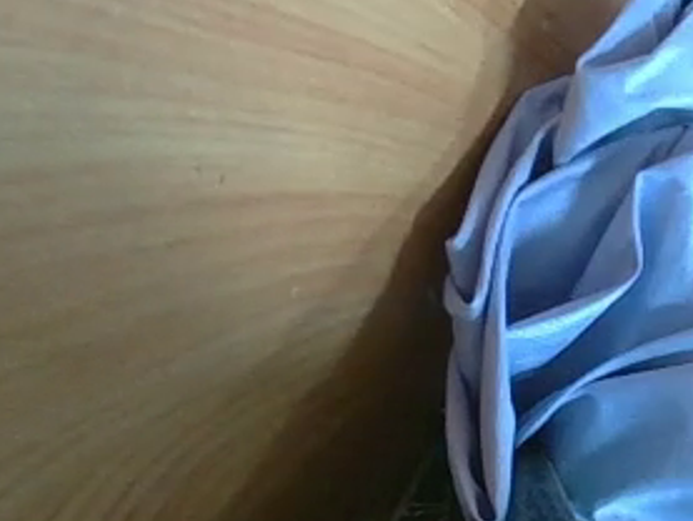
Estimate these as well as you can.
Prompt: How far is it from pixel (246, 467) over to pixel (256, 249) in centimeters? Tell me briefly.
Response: Best guess: 2.6 cm.

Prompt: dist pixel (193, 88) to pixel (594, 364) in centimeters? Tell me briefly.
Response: 5.7 cm

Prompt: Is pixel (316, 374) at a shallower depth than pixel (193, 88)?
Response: No.

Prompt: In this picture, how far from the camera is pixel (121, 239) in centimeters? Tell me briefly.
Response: 8.7 cm.

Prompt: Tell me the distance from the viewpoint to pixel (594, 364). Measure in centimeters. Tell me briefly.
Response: 12.0 cm from the camera.

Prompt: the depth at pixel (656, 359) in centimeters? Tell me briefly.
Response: Looks like 11.9 cm.

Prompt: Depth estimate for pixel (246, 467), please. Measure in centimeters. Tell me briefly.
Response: About 11.3 cm.

